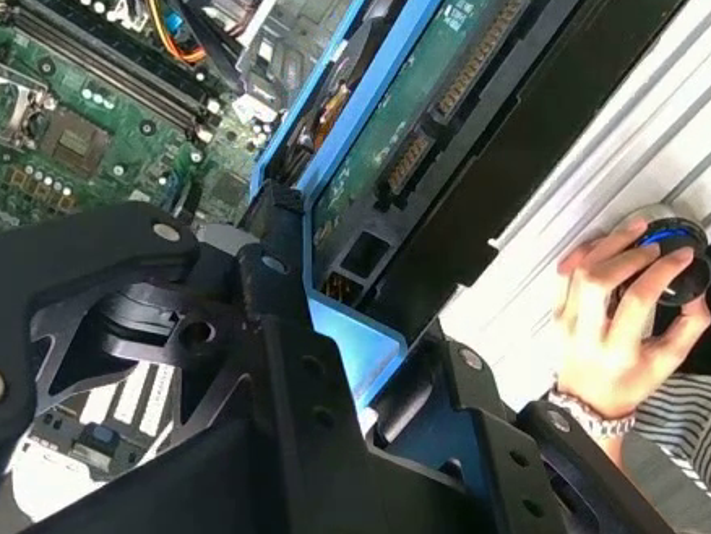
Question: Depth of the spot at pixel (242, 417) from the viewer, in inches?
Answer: Approx. 3.4 inches

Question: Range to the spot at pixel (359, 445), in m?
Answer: Approx. 0.079 metres

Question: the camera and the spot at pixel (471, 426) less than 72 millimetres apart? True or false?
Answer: False

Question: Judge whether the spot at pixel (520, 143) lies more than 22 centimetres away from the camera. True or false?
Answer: False

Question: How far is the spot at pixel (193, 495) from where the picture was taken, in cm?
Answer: Approx. 6.9 centimetres

